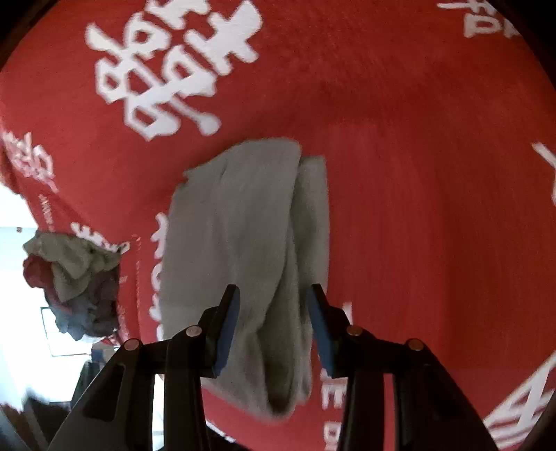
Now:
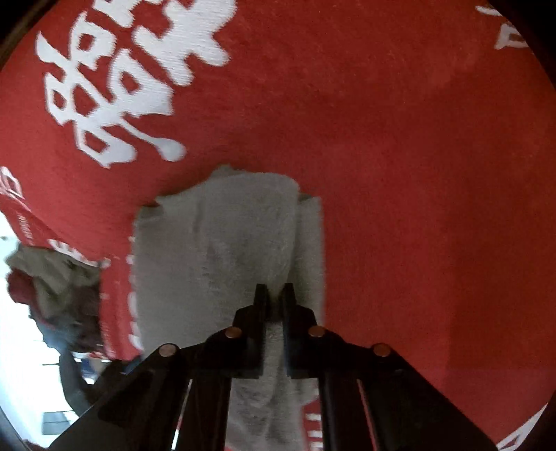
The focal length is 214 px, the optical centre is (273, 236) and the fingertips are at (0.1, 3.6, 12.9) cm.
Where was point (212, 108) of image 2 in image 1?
[244, 92]
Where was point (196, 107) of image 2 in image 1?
[232, 91]
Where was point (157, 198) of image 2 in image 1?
[188, 170]
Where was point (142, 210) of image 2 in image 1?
[175, 181]
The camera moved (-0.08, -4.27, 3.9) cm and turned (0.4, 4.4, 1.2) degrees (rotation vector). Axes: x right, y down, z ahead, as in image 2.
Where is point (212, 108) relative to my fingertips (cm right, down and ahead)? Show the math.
In image 1: (244, 92)
Lens distortion: too large to triangulate
Estimated depth ≈ 11.7 cm
Right of the camera ≈ -4.0 cm
Down from the camera ≈ -8.4 cm
From the fingertips = (right, down, depth) − fingertips = (-4.0, -8.4, 11.7) − (0.1, 3.6, 12.9) = (-4.1, -12.0, -1.2) cm
If I closed now, would that point be between the fingertips? no
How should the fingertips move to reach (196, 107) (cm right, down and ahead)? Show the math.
In image 1: (232, 91)
Lens distortion: too large to triangulate
Estimated depth ≈ 11.4 cm
Right of the camera ≈ -5.0 cm
Down from the camera ≈ -8.4 cm
From the fingertips = (right, down, depth) − fingertips = (-5.0, -8.4, 11.4) − (0.1, 3.6, 12.9) = (-5.1, -12.0, -1.5) cm
If I closed now, would that point be between the fingertips? no
